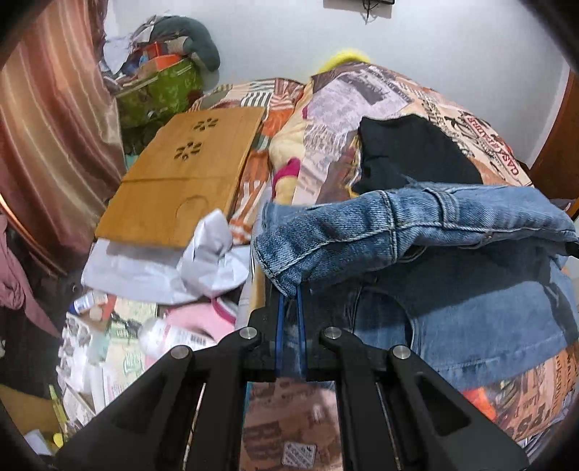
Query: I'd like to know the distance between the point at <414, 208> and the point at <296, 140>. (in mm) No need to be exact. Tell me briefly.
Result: Looks like 439 millimetres.
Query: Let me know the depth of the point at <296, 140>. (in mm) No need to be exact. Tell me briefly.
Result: About 488 millimetres from the camera.
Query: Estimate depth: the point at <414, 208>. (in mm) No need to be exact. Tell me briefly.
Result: Approximately 104 millimetres.
